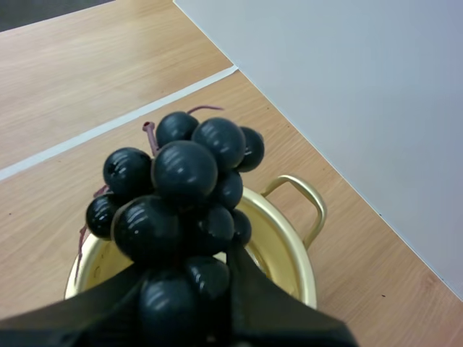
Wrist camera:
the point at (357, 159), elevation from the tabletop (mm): 36
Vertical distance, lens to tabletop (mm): 272
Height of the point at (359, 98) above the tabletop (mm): 95
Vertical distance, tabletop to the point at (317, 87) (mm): 71
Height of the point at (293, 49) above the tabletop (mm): 87
